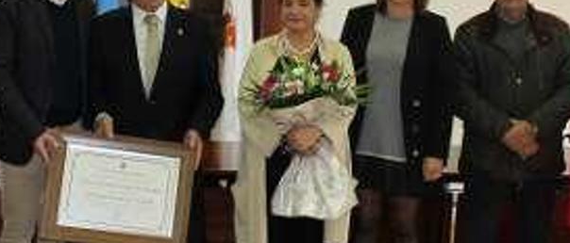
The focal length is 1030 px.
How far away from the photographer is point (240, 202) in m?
3.39

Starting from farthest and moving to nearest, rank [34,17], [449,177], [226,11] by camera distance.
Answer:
[226,11] > [449,177] > [34,17]

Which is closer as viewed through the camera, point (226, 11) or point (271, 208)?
point (271, 208)

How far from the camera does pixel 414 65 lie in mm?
3465

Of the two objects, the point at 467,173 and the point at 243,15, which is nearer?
the point at 467,173

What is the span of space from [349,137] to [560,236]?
1343mm

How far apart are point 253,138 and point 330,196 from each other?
31 cm

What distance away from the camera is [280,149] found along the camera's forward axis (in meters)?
3.37

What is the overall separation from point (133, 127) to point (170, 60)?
25cm

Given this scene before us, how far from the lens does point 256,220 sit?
334 cm

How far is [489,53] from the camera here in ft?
11.8

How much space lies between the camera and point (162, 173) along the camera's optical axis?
3213 millimetres

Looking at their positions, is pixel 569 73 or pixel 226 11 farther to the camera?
pixel 226 11

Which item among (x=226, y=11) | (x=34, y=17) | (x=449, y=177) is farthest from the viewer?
(x=226, y=11)

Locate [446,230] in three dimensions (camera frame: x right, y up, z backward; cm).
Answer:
(63, -42, -404)

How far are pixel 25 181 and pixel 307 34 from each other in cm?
102

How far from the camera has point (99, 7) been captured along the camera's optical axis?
582 cm

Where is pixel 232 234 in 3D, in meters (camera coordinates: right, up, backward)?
(-0.21, -0.45, -4.08)

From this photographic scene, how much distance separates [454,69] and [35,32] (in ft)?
4.62

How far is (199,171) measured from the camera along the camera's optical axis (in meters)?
3.57

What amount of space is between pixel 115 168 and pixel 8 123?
36cm

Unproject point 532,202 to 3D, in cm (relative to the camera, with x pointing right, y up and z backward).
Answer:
(88, -29, -370)

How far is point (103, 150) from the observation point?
10.4ft
